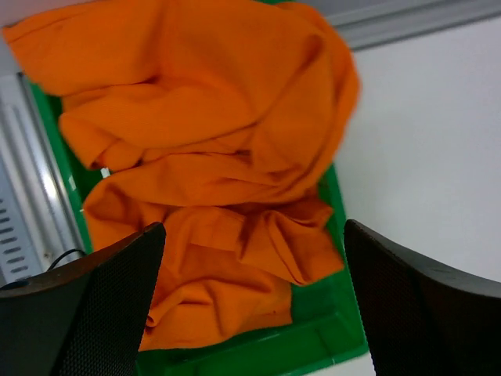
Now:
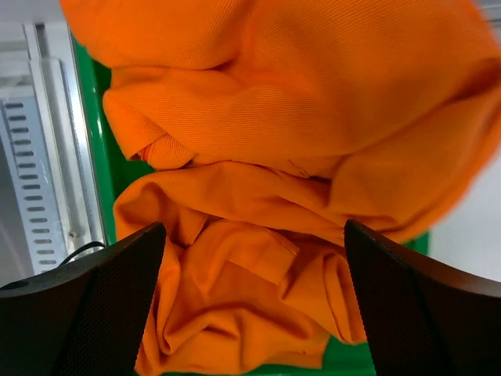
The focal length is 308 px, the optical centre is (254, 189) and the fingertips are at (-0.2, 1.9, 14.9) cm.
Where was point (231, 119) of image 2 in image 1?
[164, 116]
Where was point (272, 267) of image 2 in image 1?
[226, 236]
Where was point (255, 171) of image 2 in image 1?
[194, 158]
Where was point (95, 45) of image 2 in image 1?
[47, 79]
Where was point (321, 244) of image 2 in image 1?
[260, 207]
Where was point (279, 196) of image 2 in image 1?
[218, 175]
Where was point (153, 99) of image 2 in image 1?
[101, 111]
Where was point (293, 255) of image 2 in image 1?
[240, 222]
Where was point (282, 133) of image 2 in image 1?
[202, 118]
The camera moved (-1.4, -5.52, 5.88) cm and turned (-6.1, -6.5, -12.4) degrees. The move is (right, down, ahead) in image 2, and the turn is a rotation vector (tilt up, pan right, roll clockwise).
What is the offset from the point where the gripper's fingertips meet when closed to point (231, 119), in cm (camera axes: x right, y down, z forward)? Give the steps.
In image 1: (164, 116)
Lens distortion: small
With the camera's turn undone = (164, 116) rotated by (6.1, 6.5, 12.4) degrees = (220, 68)
Parallax in y = 68 − 119 = -51 px
Pixels from centre = 68 − 189 = -121 px
Depth = (focal length × move down − pixels from centre × move ahead) / parallax = (308 × (-5.52) − (-121) × 5.88) / (-51) = (-1700.16 − (-711.48)) / (-51) = -988.68 / (-51) = 19.4 cm
Right of the camera = (x − centre x) × depth / focal length = (231 − 254) × 19.4 / 308 = -1.4 cm
Down from the camera = (y − centre y) × depth / focal length = (119 − 189) × 19.4 / 308 = -4.4 cm
Offset = (right, down, depth) − fingertips = (-1.4, -4.4, 19.4) − (-0.2, 1.9, 14.9) = (-1.2, -6.3, 4.5) cm
Is that point where the fingertips would close? no
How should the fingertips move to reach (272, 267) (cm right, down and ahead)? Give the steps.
In image 1: (226, 236)
Lens distortion: small
With the camera's turn undone = (226, 236) rotated by (6.1, 6.5, 12.4) degrees = (255, 200)
Parallax in y = 200 − 267 = -67 px
Pixels from centre = 200 − 189 = 11 px
Depth = (focal length × move down − pixels from centre × move ahead) / parallax = (308 × (-5.52) − 11 × 5.88) / (-67) = (-1700.16 − 64.68) / (-67) = -1764.84 / (-67) = 26.3 cm
Right of the camera = (x − centre x) × depth / focal length = (272 − 254) × 26.3 / 308 = 1.5 cm
Down from the camera = (y − centre y) × depth / focal length = (267 − 189) × 26.3 / 308 = 6.7 cm
Offset = (right, down, depth) − fingertips = (1.5, 6.7, 26.3) − (-0.2, 1.9, 14.9) = (1.7, 4.8, 11.4) cm
Is that point where the fingertips would close? no
